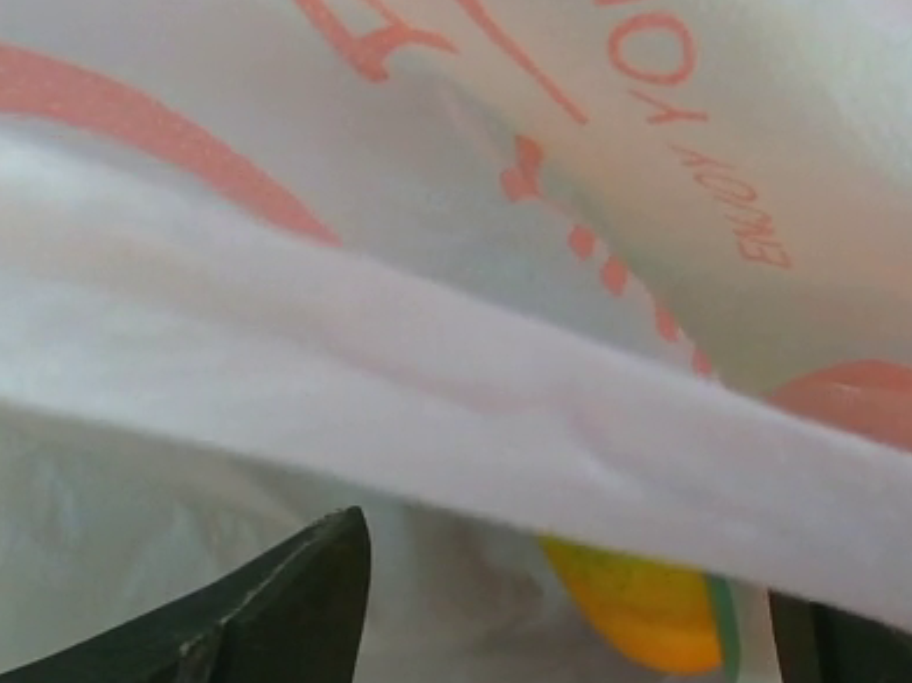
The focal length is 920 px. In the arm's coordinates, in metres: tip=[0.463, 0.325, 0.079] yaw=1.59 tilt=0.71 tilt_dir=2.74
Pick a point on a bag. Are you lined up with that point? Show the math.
Bag: at (236, 171)
Where the gripper would land if lowered vertically: (499, 462)
Gap right in the image ≈ -0.048 m
Gap up in the image ≈ 0.060 m
Image right, in the arm's axes = (cos(yaw), sin(yaw)) = (cos(1.59), sin(1.59)) = (-0.019, 1.000)
Image up, in the arm's axes = (-sin(yaw), cos(yaw)) = (-1.000, -0.019)
Move = gap right * image right + gap up * image up = -0.048 * (-0.019, 1.000) + 0.060 * (-1.000, -0.019) = (-0.059, -0.049) m
New position = tip + move = (0.463, 0.325) + (-0.059, -0.049) = (0.404, 0.276) m
Length of the move = sqrt((-0.059)^2 + (-0.049)^2) = 0.077 m
Lined up (within 0.02 m)? 0.077 >= 0.02, so no
